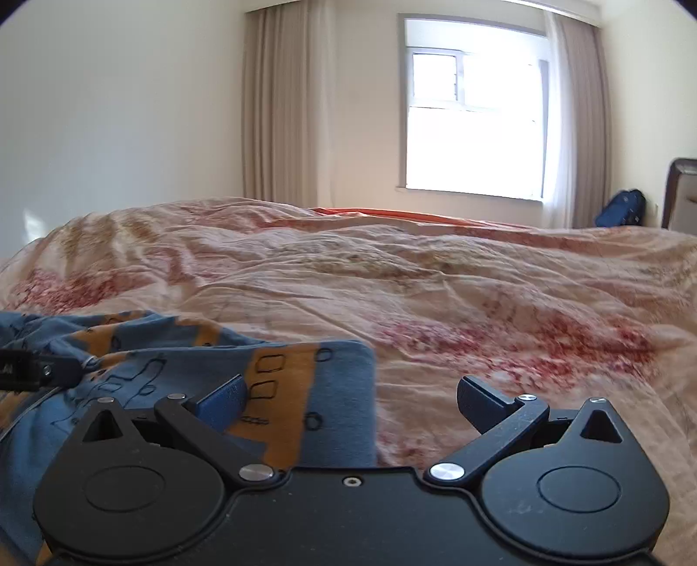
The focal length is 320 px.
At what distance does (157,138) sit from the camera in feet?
5.004

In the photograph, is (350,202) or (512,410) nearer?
(512,410)

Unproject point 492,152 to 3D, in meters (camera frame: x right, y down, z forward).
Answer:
(1.435, -1.506, 2.867)

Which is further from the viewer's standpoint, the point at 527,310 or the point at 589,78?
the point at 589,78

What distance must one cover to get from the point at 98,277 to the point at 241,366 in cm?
30.2

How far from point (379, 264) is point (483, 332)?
5.58 inches

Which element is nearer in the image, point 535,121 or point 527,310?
point 527,310

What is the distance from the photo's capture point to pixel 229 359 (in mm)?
159

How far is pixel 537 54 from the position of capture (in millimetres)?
2174

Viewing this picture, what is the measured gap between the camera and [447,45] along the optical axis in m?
2.405

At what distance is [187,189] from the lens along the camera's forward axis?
1.930 metres

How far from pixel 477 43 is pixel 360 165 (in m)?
1.842

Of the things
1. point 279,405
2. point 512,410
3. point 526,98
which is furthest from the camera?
point 526,98

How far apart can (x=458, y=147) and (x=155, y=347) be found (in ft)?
11.035

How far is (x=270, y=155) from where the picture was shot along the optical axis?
250.2cm

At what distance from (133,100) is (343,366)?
6.550 ft

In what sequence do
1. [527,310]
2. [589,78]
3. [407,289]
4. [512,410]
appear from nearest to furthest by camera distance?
[512,410] → [527,310] → [407,289] → [589,78]

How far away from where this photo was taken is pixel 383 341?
8.48 inches

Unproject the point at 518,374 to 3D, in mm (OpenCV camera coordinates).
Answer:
(103, 46, 179)

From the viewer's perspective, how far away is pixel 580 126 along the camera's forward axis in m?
1.882

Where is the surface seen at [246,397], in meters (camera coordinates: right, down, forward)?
(-0.048, 0.044, 0.138)

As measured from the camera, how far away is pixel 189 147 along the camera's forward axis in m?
1.851

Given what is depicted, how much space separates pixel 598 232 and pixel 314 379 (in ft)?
2.406
